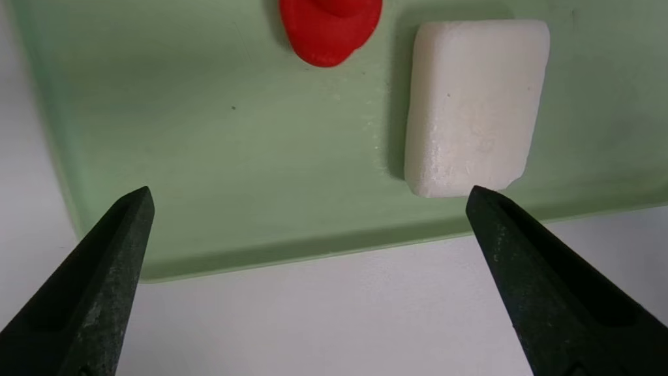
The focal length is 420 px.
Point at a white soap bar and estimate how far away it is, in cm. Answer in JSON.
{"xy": [478, 57], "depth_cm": 19.1}
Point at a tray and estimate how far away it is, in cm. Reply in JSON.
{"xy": [188, 109], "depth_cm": 21.0}
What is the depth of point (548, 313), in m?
0.085
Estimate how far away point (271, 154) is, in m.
0.225
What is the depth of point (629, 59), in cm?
23.0
